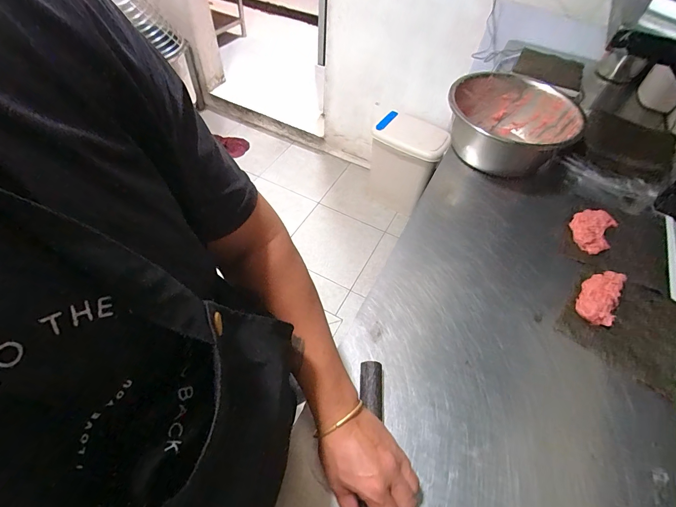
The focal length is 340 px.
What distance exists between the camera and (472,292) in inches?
23.38

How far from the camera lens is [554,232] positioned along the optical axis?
705 millimetres

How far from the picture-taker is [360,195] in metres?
1.842

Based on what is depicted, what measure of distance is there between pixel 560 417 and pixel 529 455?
0.256 feet

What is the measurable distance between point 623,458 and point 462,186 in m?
0.541

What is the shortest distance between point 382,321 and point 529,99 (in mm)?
694

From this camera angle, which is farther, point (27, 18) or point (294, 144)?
point (294, 144)

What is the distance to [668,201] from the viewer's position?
717 millimetres

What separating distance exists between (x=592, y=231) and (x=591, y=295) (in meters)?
0.159

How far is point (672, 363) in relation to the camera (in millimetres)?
523

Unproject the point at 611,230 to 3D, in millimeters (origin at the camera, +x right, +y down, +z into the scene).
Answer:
(552, -46, 675)

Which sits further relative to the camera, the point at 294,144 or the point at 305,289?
the point at 294,144

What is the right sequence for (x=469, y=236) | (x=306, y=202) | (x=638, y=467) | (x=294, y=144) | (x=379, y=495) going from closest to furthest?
(x=379, y=495) → (x=638, y=467) → (x=469, y=236) → (x=306, y=202) → (x=294, y=144)

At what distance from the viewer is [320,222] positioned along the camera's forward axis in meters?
1.753

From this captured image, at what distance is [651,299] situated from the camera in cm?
59.8

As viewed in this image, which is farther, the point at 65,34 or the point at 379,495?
the point at 379,495

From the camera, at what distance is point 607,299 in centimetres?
56.2

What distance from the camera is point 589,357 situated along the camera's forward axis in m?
0.531

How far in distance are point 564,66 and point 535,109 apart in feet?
1.311

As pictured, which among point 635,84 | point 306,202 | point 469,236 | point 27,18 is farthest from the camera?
point 306,202

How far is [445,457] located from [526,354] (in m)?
0.215

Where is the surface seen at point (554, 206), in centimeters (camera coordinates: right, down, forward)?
(48.4, -10.6, 74.8)

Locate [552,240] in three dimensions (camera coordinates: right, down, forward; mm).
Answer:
(445, -28, 694)
